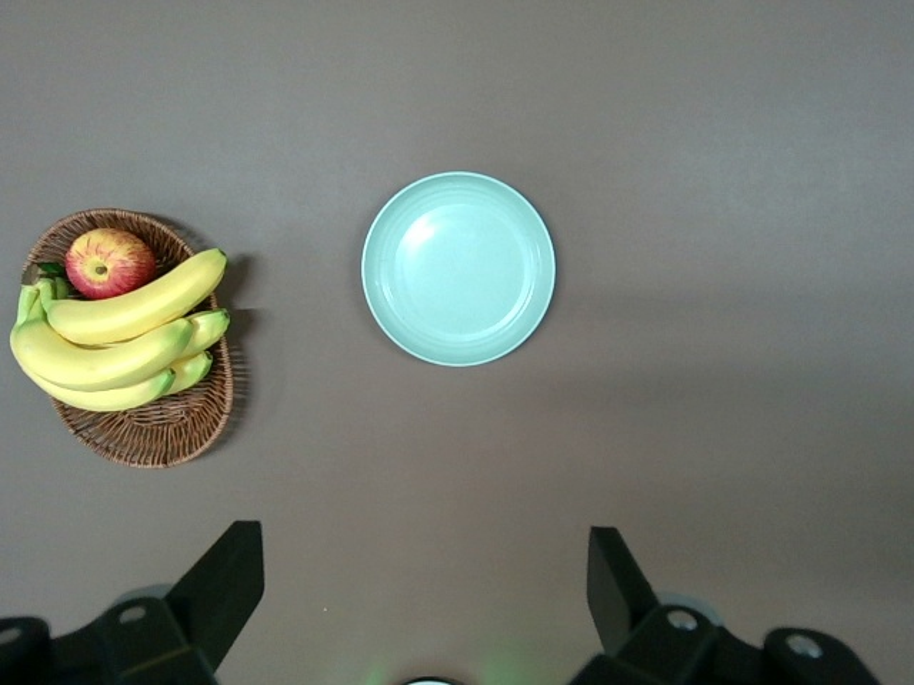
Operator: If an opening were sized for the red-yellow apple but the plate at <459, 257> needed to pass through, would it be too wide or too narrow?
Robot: too narrow
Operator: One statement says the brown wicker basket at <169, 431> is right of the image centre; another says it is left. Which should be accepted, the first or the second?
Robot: the second
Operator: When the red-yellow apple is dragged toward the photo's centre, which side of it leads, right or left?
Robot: right
